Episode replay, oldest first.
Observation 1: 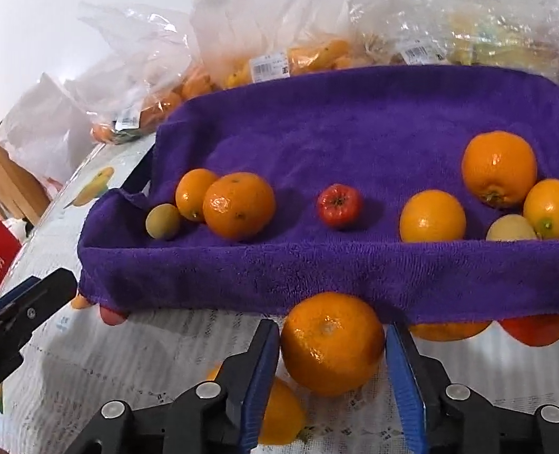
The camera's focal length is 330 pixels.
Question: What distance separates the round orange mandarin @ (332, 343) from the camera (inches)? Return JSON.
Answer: {"value_in": 4.2}

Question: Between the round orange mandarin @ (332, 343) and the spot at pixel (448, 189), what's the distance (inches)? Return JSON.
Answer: {"value_in": 4.9}

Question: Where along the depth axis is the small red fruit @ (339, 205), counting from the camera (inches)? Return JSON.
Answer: {"value_in": 6.5}

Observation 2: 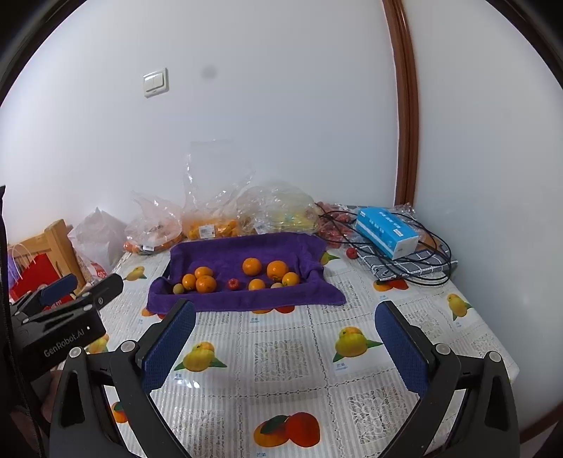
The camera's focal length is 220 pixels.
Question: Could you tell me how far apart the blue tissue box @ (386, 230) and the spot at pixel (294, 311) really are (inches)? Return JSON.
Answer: {"value_in": 10.8}

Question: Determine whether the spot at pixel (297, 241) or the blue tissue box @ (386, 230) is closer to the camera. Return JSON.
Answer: {"value": "blue tissue box @ (386, 230)"}

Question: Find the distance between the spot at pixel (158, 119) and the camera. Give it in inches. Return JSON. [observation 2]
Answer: {"value_in": 20.7}

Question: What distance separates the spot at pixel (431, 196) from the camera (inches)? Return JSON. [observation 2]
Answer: {"value_in": 22.0}

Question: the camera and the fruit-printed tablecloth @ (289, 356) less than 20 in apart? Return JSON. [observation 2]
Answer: {"value": true}

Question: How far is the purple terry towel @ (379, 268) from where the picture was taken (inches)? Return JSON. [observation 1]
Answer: {"value_in": 4.7}

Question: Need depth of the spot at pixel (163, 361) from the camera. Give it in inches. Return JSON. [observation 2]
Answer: {"value_in": 2.8}

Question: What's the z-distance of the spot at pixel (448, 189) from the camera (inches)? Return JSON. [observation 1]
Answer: {"value_in": 6.8}

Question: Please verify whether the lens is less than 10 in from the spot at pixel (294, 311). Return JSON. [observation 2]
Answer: {"value": false}

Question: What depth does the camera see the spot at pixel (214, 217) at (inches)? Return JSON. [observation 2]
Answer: {"value_in": 23.0}

